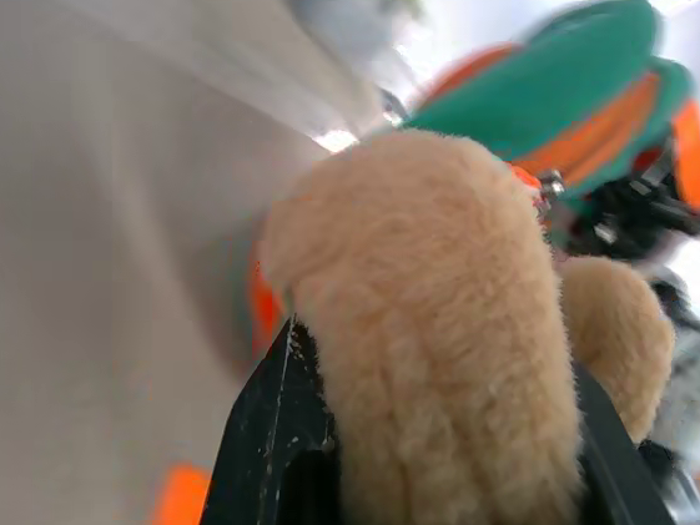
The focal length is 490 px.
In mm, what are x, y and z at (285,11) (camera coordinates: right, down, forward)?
(-58, -224, 437)

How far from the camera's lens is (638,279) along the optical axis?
9.8cm

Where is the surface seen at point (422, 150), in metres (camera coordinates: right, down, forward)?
(0.010, -0.015, 0.065)

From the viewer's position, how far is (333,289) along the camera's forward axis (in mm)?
61

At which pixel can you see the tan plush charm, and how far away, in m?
(438, 336), 0.056 m

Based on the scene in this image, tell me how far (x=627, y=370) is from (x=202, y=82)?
0.785ft

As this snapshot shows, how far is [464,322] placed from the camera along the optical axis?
0.184 ft

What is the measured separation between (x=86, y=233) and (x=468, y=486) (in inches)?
5.72

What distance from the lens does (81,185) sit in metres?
0.162

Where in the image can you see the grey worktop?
[91,273]

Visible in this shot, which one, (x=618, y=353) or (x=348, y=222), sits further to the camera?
(x=618, y=353)

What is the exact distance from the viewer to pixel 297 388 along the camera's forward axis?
0.208ft

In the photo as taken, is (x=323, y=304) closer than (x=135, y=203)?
Yes

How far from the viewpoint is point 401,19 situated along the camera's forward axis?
552 millimetres

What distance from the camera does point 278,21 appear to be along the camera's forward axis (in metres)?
0.417

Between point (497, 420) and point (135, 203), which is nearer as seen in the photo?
point (497, 420)

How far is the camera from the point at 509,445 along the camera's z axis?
0.177 feet
